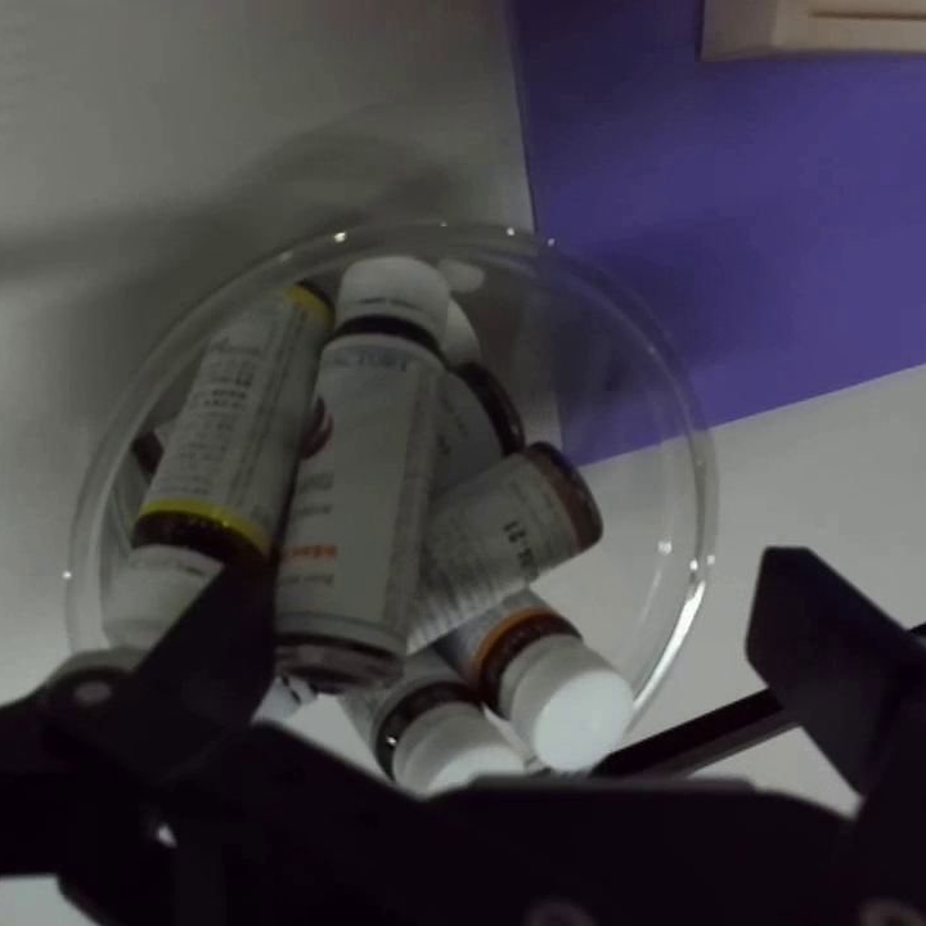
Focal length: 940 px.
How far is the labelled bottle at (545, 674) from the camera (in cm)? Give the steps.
True span ≈ 2.3 cm
Endpoints: (503, 717), (581, 639)
Apparent span = √((581 - 503)² + (717 - 639)²) = 110 px
Depth = focal length × true span / apparent span = 940 × 2.3 / 110 = 19.7 cm
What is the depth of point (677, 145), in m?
0.233
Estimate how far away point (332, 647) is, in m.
0.151
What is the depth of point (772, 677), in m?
0.153
